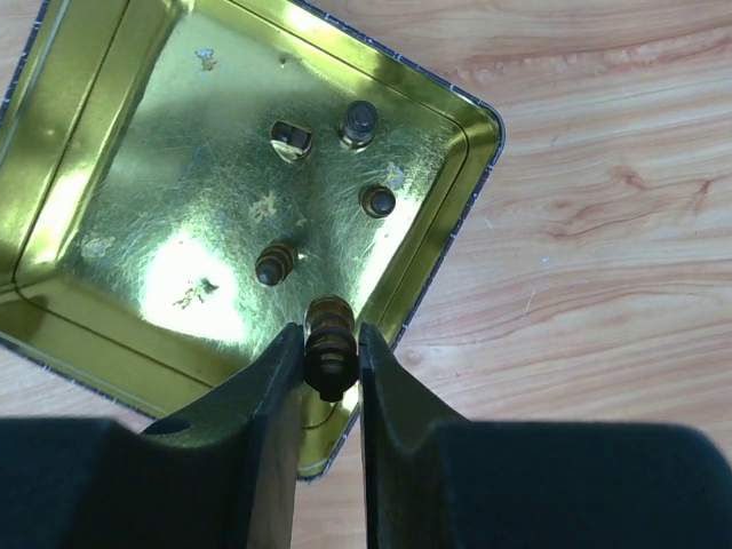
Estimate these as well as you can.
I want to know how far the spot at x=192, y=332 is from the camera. Its depth is about 0.240 m.
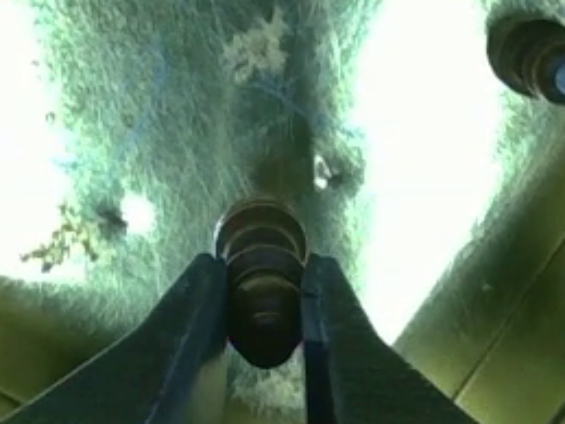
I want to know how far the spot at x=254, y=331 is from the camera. Its depth is about 0.140 m.
